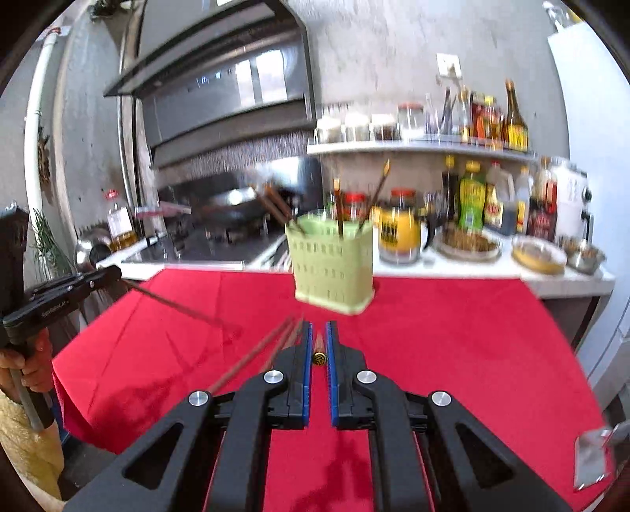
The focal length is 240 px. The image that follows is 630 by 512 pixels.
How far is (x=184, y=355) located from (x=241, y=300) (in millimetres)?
166

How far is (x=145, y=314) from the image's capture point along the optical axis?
437 millimetres

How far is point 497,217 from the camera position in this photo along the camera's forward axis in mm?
643

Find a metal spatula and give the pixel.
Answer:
(590, 460)

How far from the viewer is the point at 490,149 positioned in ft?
1.793

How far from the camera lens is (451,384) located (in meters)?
0.237

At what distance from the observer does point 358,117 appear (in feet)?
2.101

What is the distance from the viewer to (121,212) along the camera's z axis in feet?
3.342

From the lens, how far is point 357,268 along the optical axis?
0.371 metres

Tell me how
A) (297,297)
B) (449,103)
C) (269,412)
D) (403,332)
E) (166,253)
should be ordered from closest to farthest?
(269,412) → (403,332) → (297,297) → (449,103) → (166,253)

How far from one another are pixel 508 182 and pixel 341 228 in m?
0.698

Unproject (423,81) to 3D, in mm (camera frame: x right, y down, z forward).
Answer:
(368, -659, 598)

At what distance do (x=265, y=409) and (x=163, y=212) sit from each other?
2.422ft

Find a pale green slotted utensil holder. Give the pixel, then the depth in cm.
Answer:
[330,268], 38.3 cm

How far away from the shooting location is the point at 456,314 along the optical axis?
35.1 centimetres

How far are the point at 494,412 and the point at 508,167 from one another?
0.812 meters

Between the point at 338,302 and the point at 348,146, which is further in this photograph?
the point at 348,146

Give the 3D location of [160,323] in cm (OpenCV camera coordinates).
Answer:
(-31.6, 10.8, 40.6)

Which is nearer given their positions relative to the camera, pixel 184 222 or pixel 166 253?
pixel 166 253
